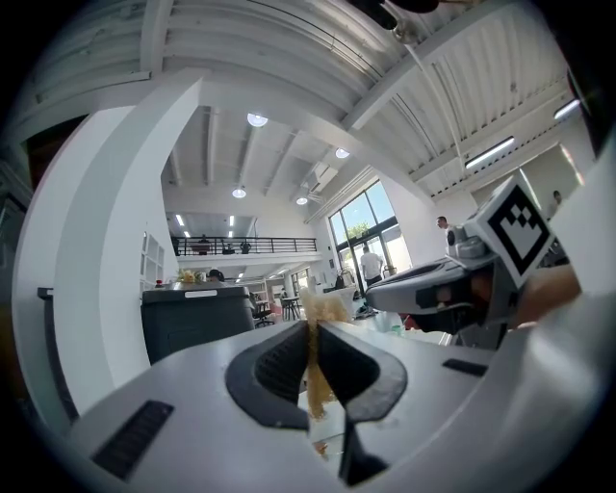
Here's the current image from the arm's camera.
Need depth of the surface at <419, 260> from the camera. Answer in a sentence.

The surface at <419, 260> appears at a camera distance of 144 inches.

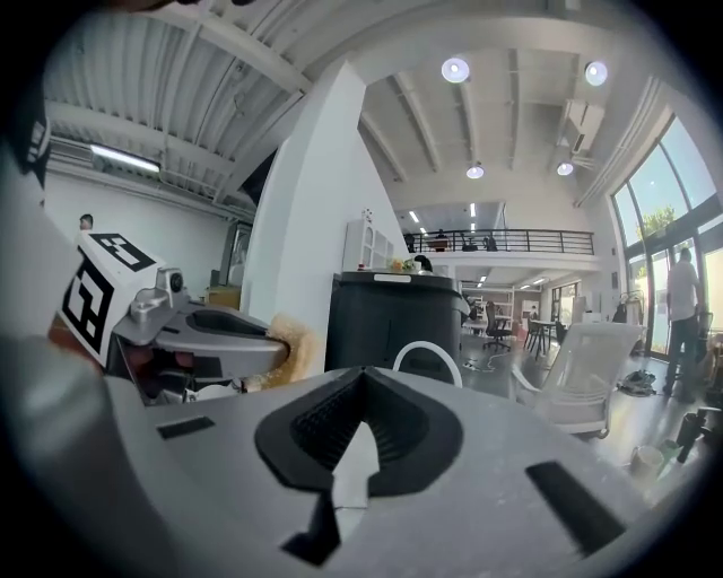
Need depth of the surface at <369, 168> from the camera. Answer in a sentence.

The surface at <369, 168> appears at a camera distance of 96 inches.

